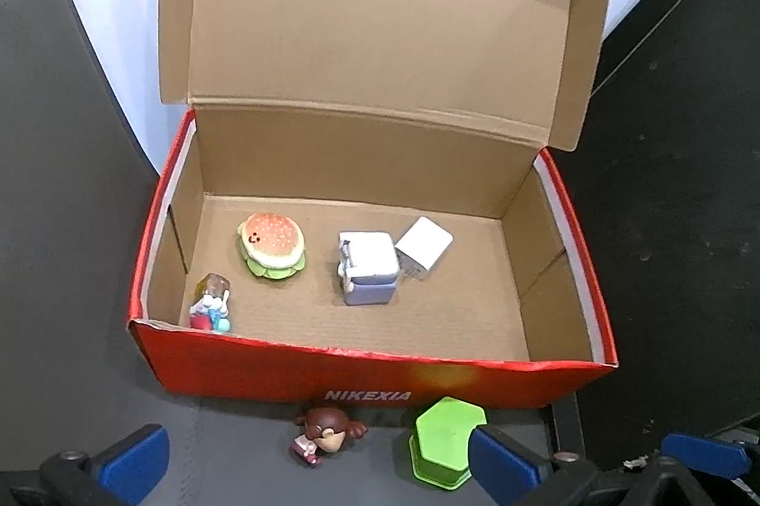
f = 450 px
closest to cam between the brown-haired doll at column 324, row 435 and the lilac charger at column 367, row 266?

The nearer one is the brown-haired doll.

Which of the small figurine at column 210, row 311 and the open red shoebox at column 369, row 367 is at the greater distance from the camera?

Looks like the small figurine.

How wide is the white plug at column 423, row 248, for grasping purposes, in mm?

Best guess: 37 mm.

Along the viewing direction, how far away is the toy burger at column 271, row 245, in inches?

It's roughly 14.0 in from the lens.

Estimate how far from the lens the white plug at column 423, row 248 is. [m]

About 0.376 m from the camera.

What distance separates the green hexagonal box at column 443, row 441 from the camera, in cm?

It's roughly 27.0 cm from the lens.

